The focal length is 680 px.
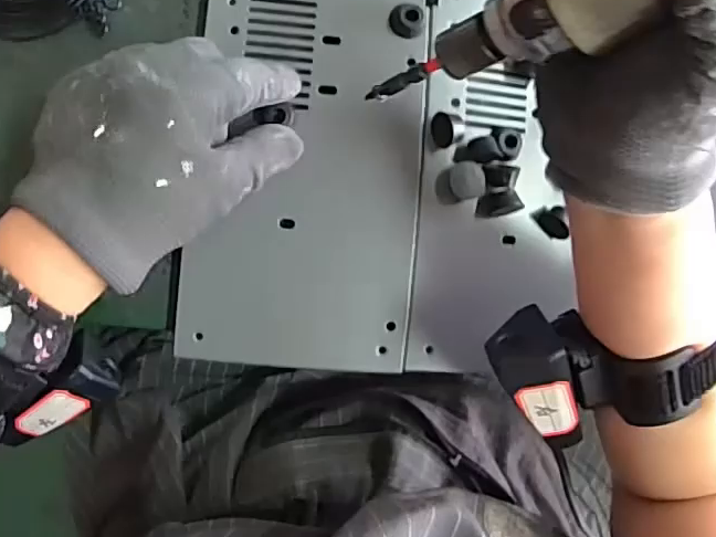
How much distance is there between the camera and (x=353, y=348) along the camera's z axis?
13.40 inches

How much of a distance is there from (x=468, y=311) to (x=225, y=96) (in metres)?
0.167

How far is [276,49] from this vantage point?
323 mm

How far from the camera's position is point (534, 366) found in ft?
0.892

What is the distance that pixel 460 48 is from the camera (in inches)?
8.91

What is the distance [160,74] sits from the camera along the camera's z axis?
248 mm

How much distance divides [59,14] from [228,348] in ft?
0.633

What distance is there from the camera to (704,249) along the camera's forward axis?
0.230m

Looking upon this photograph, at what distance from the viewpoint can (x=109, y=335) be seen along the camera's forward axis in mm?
476

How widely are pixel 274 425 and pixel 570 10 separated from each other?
31.0 centimetres

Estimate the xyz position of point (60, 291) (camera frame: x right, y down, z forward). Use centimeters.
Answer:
(-11.8, 1.1, 25.2)

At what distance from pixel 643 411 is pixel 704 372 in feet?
0.099

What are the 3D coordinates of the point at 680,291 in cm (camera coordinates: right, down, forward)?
(11.7, 1.1, 22.8)

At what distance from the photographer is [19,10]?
0.299 m

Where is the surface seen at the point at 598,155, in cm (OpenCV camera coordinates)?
(7.6, -3.4, 20.2)

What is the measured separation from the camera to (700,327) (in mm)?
242
